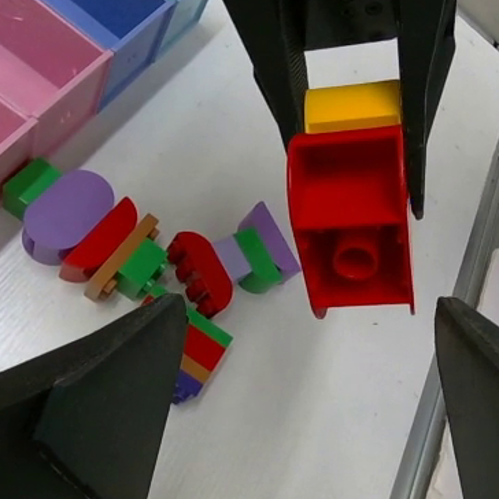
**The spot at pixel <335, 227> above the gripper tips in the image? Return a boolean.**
True.

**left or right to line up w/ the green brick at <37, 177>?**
For the green brick at <37, 177>, it's left.

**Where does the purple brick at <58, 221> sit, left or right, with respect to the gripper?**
Hmm, left.

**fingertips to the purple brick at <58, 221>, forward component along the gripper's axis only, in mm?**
147 millimetres forward.

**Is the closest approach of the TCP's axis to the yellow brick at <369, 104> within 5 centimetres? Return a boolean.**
true

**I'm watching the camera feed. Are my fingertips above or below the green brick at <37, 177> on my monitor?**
The fingertips appear below the green brick at <37, 177> in the camera image.

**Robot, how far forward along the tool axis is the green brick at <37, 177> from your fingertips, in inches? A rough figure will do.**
Still 7 inches.

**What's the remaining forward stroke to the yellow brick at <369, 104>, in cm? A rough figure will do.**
I'd say 6 centimetres.

